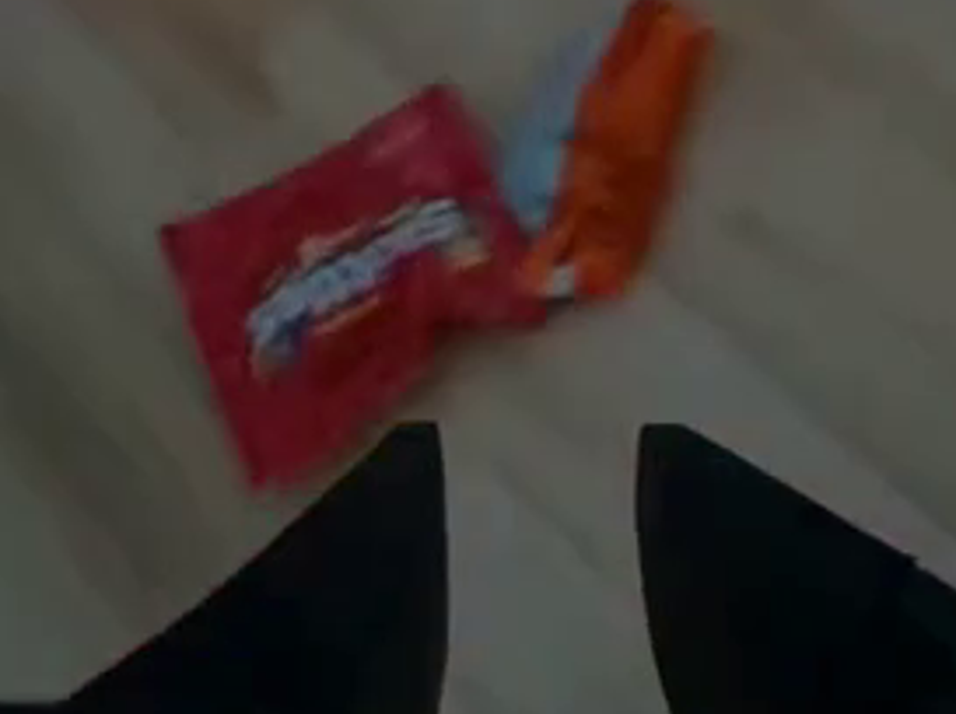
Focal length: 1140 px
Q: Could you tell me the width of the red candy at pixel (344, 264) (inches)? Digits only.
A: 3.2
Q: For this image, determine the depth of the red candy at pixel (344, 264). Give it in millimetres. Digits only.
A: 273
